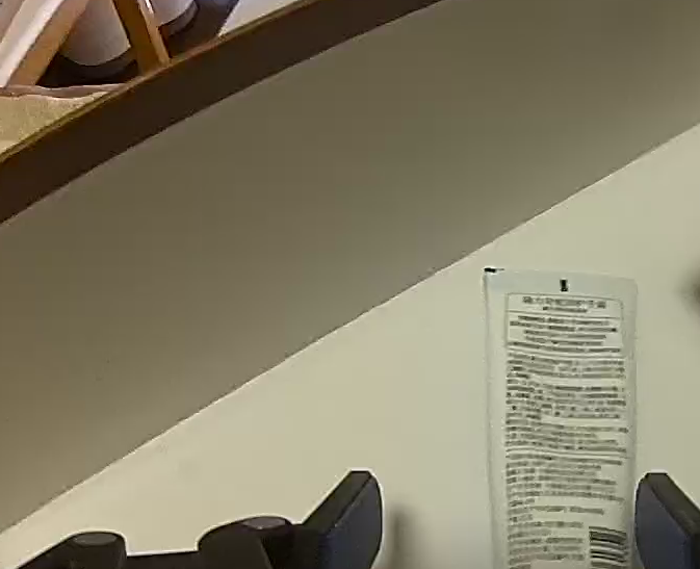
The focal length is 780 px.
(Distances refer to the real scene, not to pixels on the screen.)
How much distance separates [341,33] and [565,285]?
0.386 ft

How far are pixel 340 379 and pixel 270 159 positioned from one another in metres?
0.08

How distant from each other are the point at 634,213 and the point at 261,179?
0.13 metres

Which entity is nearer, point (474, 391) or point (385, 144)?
point (385, 144)

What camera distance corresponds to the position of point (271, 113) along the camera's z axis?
5.67 inches

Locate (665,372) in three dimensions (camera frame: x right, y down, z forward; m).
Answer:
(0.090, 0.026, 0.209)

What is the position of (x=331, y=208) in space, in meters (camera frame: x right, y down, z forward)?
(-0.005, -0.017, 0.178)

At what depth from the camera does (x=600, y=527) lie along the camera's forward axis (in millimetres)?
172

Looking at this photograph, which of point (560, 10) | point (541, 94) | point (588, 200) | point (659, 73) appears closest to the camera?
point (560, 10)

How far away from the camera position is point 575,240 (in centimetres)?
23.3

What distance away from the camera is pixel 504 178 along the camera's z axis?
20.8 centimetres

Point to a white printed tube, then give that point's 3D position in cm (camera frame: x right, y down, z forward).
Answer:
[566, 447], at (5.4, 4.1, 18.8)

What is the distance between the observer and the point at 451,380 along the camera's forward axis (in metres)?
0.22

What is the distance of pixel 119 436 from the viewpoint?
0.20 meters

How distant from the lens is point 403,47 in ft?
0.49

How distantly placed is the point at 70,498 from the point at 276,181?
4.62 inches

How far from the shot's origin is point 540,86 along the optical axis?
182 millimetres

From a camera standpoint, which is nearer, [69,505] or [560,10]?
[560,10]
